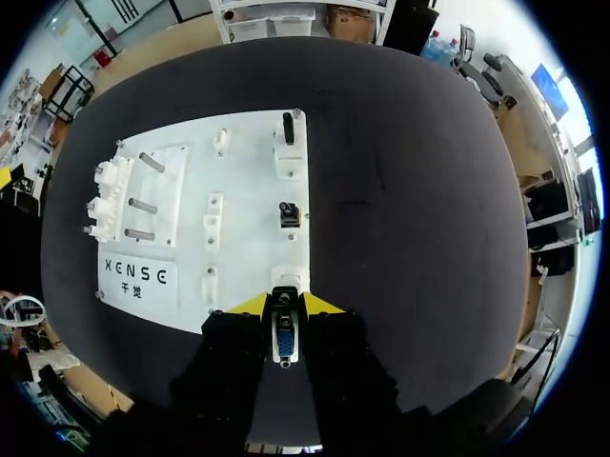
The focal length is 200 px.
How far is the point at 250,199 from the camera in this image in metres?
0.196

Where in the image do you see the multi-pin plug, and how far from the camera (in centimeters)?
[283, 339], 10.6 centimeters

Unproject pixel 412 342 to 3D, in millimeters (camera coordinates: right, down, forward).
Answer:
(136, 138, 172)

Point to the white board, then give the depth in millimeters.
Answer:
[180,205], 196 millimeters

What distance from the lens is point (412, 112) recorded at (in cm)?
22.4

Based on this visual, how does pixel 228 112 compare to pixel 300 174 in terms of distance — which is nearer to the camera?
pixel 300 174

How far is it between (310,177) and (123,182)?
24.7 cm

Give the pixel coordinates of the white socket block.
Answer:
(287, 278)

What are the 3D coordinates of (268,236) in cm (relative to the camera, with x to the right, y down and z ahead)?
(-2.4, 1.3, 18.9)

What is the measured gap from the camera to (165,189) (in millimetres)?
194

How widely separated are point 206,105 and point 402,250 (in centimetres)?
31.1

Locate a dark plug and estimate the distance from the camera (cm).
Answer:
(289,214), 17.2 cm

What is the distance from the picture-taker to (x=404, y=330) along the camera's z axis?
0.576 feet

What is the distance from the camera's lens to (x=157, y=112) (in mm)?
233

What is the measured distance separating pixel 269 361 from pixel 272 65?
396 mm

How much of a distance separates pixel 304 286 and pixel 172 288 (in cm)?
13.9

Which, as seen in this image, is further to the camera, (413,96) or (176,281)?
(413,96)

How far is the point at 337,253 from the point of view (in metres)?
0.192

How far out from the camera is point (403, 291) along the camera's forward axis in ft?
0.603

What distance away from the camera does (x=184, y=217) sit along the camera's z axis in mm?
194

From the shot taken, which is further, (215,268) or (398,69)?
(398,69)
